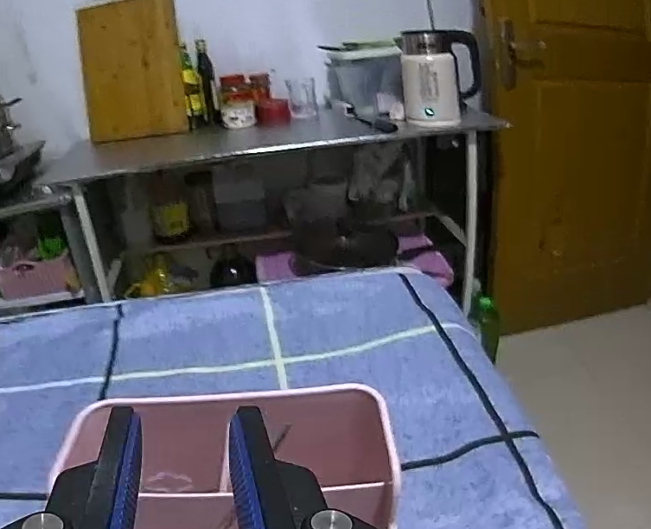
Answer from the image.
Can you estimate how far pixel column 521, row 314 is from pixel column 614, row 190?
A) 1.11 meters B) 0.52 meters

B)

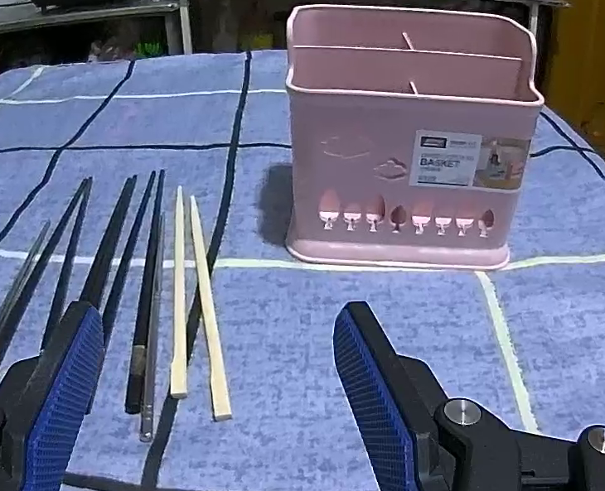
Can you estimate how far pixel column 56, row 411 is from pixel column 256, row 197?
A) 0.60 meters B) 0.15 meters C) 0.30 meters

C)

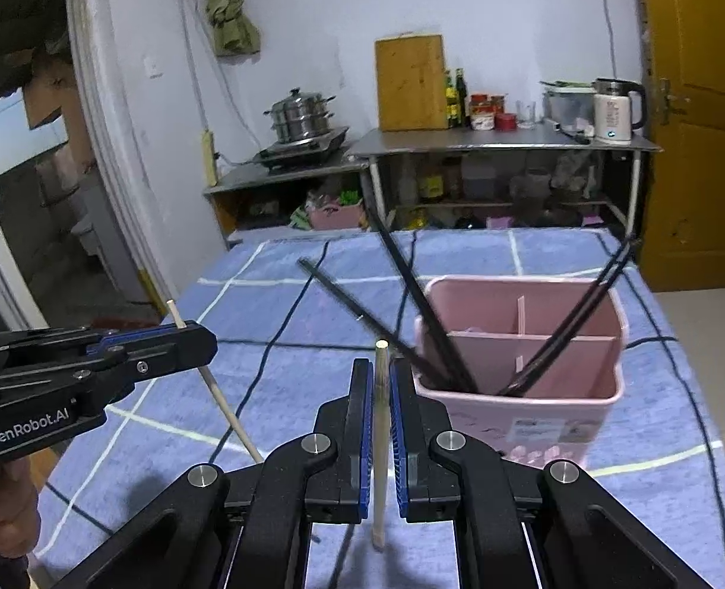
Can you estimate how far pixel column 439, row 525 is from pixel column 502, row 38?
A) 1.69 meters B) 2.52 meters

A)

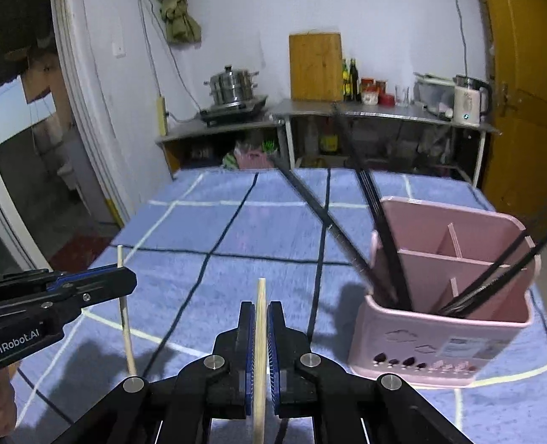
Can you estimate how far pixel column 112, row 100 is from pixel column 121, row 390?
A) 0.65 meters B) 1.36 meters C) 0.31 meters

B)

